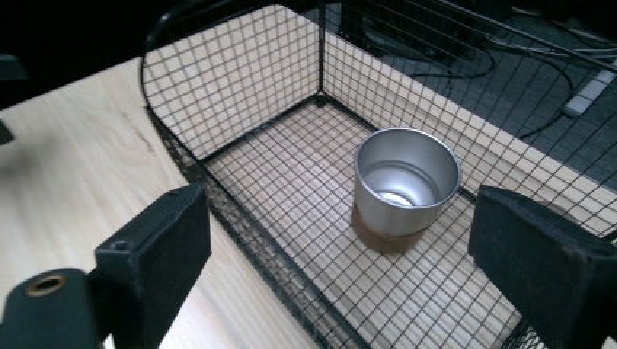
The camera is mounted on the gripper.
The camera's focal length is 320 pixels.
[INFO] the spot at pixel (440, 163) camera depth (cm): 25.6
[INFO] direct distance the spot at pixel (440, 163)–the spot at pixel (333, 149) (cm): 13.7
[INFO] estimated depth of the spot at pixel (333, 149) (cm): 36.7
